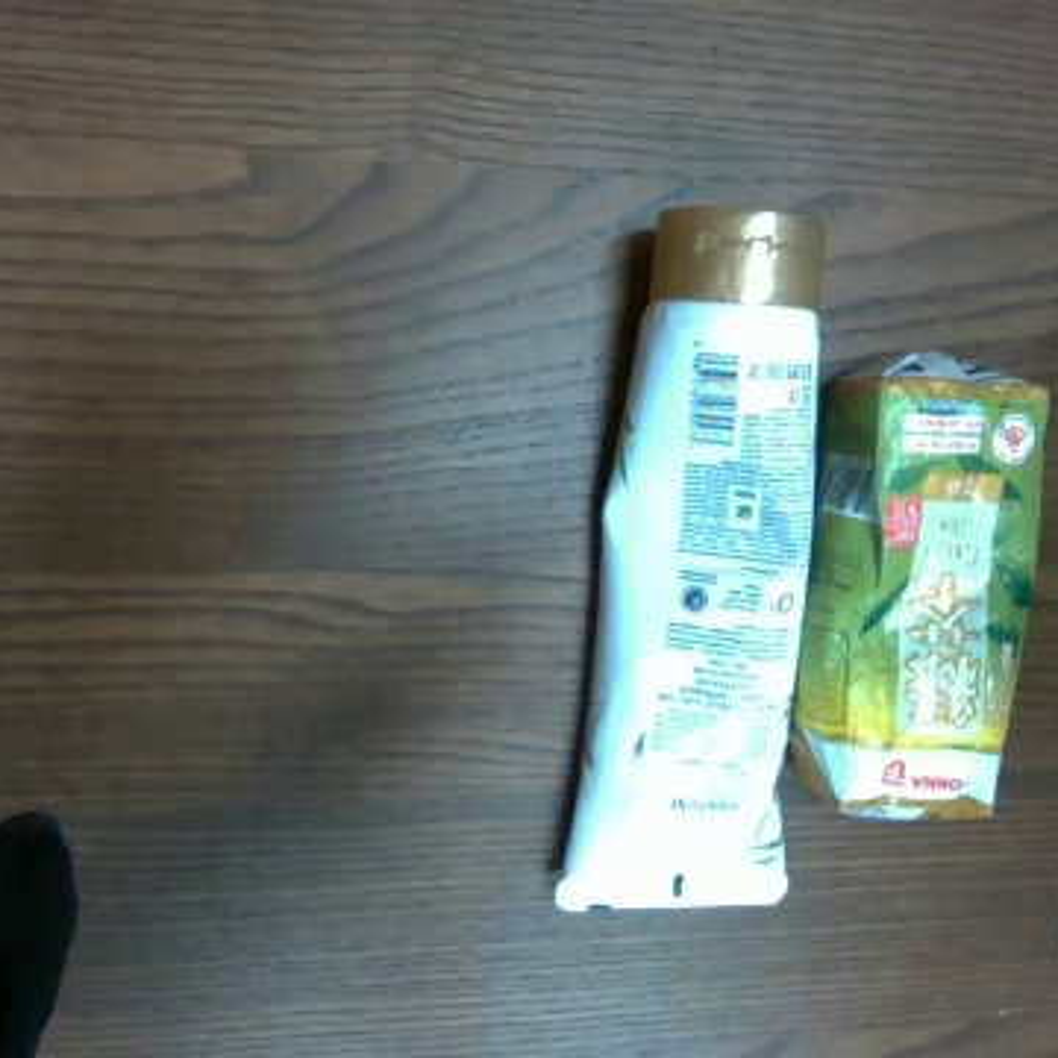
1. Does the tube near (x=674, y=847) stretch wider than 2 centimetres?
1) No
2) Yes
2) Yes
